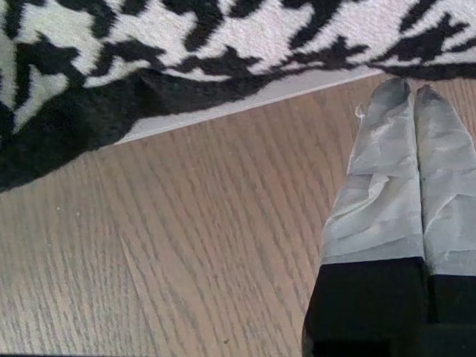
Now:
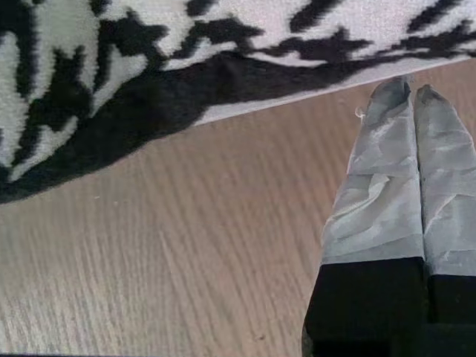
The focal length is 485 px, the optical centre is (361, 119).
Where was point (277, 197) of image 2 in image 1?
[236, 203]
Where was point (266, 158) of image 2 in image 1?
[225, 165]
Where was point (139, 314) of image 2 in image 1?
[104, 322]
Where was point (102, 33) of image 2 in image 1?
[19, 55]
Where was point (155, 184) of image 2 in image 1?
[116, 194]
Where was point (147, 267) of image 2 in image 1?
[110, 275]
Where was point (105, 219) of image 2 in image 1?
[68, 230]
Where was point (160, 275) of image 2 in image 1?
[123, 283]
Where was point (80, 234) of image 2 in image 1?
[43, 245]
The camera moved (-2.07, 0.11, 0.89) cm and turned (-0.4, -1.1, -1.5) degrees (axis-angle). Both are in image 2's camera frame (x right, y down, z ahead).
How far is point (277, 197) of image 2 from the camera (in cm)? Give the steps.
Same point in image 1: (236, 203)
Lens distortion: small
With the camera's turn undone = (236, 203) rotated by (0.4, 1.1, 1.5) degrees = (244, 196)
Parallax in x = 244 − 277 = -33 px
Pixels from centre = 244 − 361 = -117 px
Depth = (focal length × move right − pixels from centre × move ahead) / parallax = (485 × (-2.07) − (-117) × 0.89) / (-33) = (-1003.95 − (-104.13)) / (-33) = -899.82 / (-33) = 27.3 cm
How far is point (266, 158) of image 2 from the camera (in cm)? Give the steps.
Same point in image 1: (225, 165)
Lens distortion: small
With the camera's turn undone = (225, 165) rotated by (0.4, 1.1, 1.5) degrees = (234, 158)
Parallax in x = 234 − 266 = -32 px
Pixels from centre = 234 − 361 = -127 px
Depth = (focal length × move right − pixels from centre × move ahead) / parallax = (485 × (-2.07) − (-127) × 0.89) / (-32) = (-1003.95 − (-113.03)) / (-32) = -890.92 / (-32) = 27.8 cm
